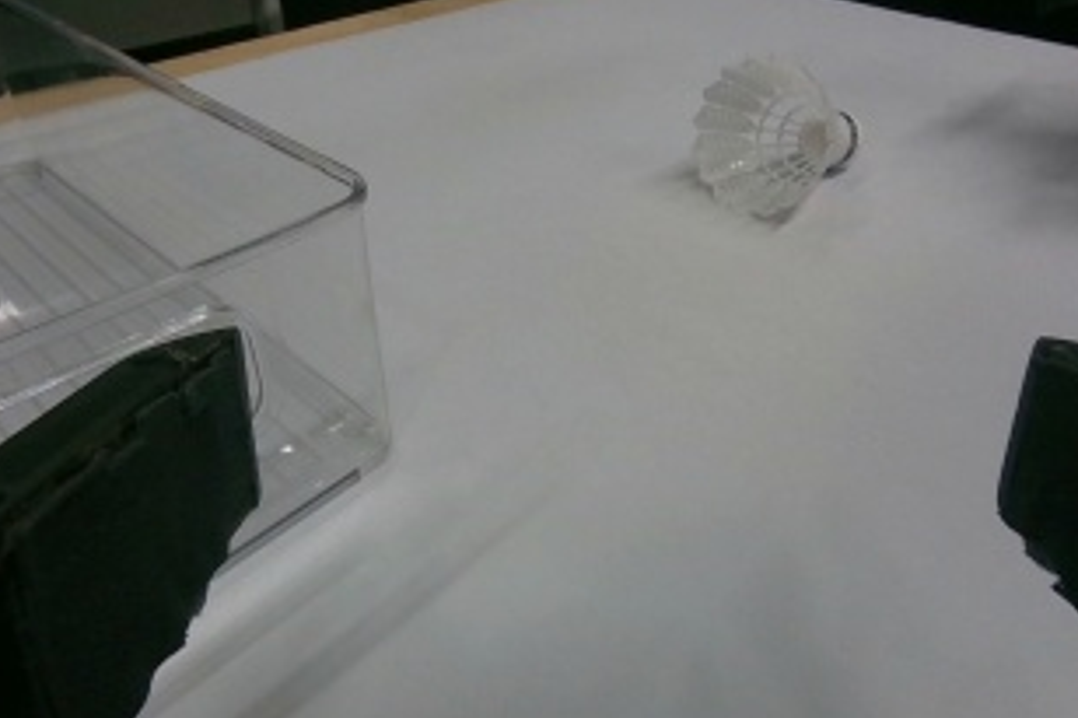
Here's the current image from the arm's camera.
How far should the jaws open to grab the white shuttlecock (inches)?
2.2 inches.
